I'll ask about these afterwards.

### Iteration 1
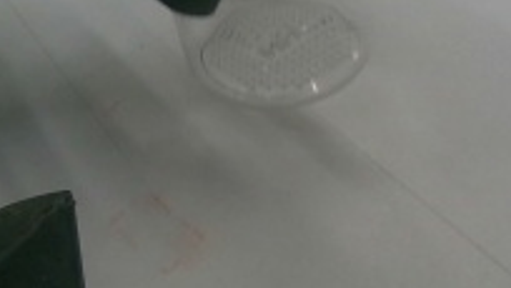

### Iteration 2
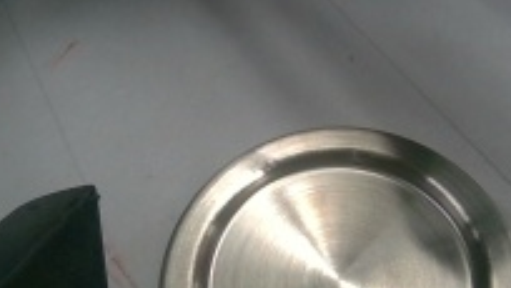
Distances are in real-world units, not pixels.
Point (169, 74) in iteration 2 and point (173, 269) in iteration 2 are 0.073 m apart.
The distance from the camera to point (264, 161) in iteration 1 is 0.273 m.
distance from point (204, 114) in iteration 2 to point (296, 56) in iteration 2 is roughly 0.033 m
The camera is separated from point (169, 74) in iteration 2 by 0.168 m.
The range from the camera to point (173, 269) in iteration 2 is 0.112 m.
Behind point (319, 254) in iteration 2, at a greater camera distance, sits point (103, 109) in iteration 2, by 0.054 m.
